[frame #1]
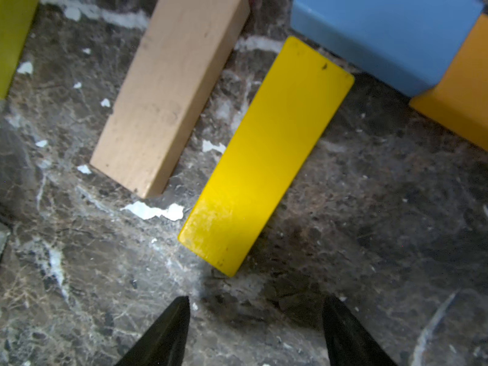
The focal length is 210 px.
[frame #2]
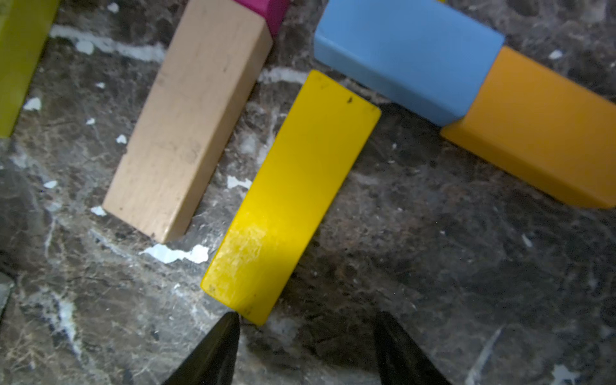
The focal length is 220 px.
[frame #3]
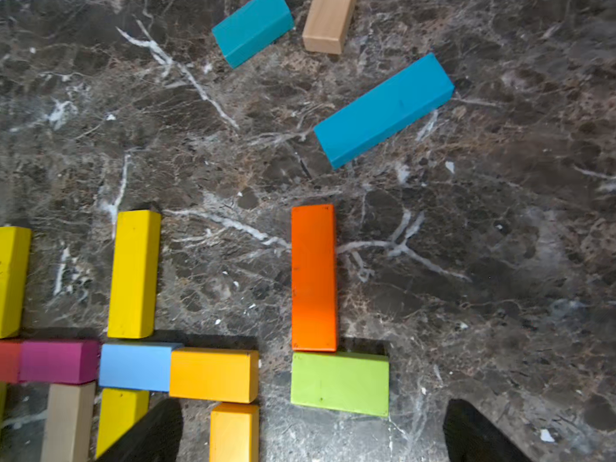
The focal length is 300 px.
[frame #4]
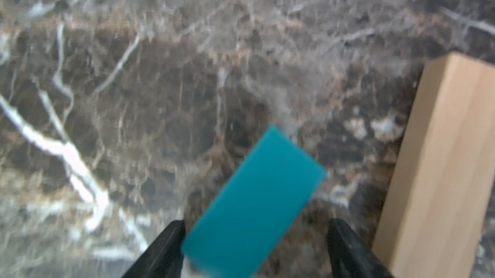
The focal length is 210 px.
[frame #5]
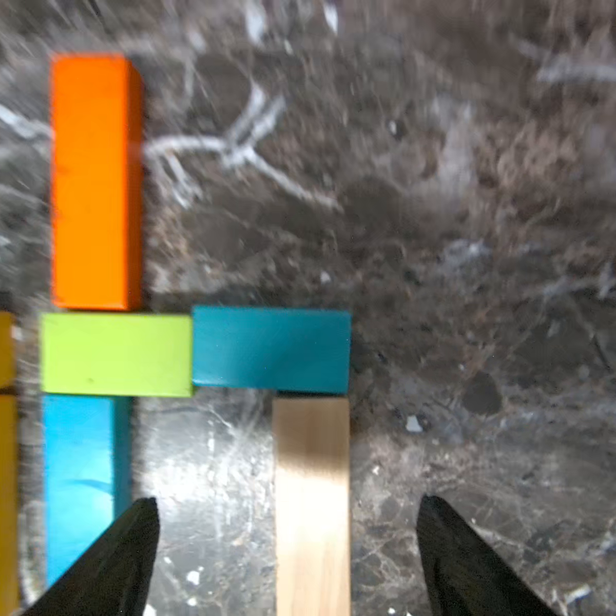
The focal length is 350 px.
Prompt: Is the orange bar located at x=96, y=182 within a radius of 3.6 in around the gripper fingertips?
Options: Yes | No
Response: No

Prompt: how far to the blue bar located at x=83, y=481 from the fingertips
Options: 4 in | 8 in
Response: 4 in

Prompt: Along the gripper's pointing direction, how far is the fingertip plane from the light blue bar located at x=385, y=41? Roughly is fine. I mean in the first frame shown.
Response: 1 in

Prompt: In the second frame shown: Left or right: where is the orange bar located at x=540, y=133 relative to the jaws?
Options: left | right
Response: right

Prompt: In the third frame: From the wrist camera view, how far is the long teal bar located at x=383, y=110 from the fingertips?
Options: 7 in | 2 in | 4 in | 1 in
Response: 7 in

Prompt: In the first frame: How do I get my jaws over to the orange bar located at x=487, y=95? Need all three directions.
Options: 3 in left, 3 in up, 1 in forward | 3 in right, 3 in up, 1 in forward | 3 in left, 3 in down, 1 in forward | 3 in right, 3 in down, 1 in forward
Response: 3 in right, 3 in up, 1 in forward

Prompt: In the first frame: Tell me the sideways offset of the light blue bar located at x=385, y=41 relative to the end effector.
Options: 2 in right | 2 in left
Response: 2 in right

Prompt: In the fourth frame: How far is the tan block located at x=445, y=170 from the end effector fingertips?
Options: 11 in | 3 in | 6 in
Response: 3 in

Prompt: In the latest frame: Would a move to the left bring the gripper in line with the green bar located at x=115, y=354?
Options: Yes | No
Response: Yes

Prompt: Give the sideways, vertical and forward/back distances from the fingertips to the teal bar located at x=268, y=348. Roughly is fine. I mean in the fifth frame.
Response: 0 in left, 1 in up, 2 in forward

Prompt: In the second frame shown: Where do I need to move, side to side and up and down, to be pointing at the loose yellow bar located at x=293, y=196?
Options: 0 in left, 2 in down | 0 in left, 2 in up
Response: 0 in left, 2 in up

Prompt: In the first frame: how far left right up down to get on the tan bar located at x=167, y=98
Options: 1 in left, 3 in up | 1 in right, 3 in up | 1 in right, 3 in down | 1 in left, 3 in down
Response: 1 in left, 3 in up

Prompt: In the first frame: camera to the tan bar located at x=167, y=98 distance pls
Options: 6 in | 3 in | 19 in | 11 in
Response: 3 in

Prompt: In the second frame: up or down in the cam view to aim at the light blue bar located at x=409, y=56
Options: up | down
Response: up

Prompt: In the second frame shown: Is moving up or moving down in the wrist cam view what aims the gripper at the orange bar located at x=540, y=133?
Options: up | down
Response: up

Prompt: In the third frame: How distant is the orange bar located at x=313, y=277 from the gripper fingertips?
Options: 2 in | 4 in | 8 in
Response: 4 in

